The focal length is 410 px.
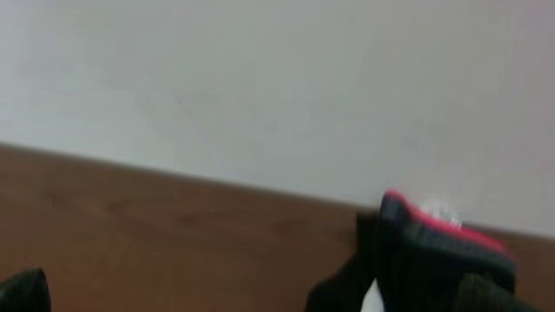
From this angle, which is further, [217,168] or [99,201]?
[217,168]

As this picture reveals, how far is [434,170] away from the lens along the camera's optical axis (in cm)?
62.3

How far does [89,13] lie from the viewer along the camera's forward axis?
1.807 ft

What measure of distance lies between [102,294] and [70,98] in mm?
323

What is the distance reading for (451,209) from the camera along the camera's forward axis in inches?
25.68

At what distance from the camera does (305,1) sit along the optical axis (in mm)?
524

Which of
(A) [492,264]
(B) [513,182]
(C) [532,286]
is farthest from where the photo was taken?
(B) [513,182]

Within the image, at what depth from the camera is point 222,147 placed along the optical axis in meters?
0.633

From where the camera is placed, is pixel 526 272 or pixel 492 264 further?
pixel 526 272

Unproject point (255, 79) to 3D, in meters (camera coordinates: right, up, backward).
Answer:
(-0.031, 0.108, -0.577)

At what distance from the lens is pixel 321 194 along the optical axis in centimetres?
66.1

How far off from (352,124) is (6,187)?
1.673 ft

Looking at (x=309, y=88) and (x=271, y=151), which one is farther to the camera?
(x=271, y=151)

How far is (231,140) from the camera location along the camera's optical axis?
2.053 ft

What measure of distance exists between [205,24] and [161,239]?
291mm

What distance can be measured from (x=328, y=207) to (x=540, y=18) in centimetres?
36.7

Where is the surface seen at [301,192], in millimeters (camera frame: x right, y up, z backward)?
(37, -58, -661)

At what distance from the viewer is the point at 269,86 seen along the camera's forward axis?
0.580 metres

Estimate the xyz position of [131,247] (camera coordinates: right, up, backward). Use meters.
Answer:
(-0.185, -0.117, -0.511)

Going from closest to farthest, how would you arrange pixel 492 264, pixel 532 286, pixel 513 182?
pixel 492 264 → pixel 532 286 → pixel 513 182

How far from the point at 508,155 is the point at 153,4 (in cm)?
53.5

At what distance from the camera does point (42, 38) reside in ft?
1.883

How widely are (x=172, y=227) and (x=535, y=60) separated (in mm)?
517
